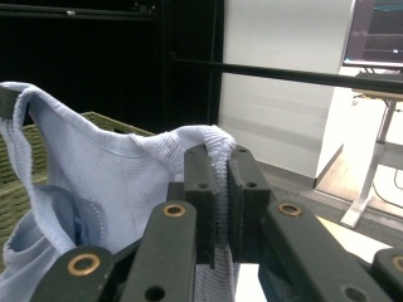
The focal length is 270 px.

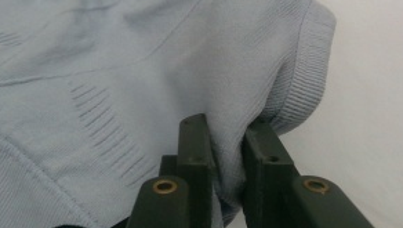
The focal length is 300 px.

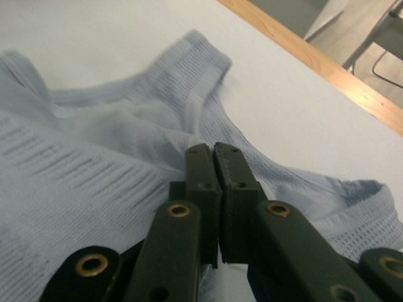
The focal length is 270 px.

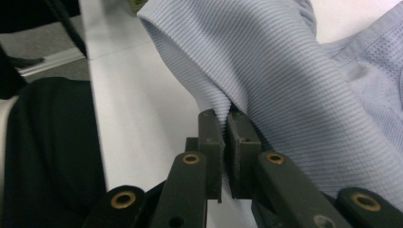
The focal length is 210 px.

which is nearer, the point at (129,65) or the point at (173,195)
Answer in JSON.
{"value": "point at (173,195)"}

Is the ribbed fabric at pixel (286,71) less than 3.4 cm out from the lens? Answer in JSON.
{"value": false}

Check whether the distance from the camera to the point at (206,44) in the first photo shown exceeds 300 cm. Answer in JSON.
{"value": false}

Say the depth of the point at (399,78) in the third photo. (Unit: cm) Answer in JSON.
{"value_cm": 184}

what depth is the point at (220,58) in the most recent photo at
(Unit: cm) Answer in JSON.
{"value_cm": 9}

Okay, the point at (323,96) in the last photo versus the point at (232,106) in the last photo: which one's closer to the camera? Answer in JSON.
{"value": "point at (323,96) in the last photo"}

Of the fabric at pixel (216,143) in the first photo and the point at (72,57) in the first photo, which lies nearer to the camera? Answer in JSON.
{"value": "fabric at pixel (216,143) in the first photo"}

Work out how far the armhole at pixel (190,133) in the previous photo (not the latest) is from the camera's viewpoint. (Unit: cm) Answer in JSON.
{"value_cm": 21}

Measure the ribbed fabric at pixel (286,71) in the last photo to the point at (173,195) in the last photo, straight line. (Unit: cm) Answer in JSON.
{"value_cm": 6}

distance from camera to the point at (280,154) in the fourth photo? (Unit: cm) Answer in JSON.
{"value_cm": 7}

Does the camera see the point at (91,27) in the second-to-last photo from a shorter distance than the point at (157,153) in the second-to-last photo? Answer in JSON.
{"value": false}

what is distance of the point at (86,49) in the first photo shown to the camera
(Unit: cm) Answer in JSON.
{"value_cm": 131}

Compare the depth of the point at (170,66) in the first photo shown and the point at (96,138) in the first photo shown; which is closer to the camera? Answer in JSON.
{"value": "point at (96,138) in the first photo shown"}

